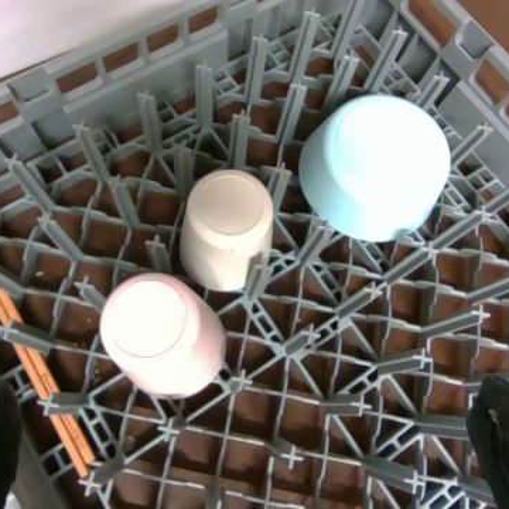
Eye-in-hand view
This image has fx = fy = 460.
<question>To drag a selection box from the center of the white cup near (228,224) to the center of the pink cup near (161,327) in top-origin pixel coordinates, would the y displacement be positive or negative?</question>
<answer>Positive.</answer>
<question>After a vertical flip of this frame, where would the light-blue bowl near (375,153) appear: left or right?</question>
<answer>Right.</answer>
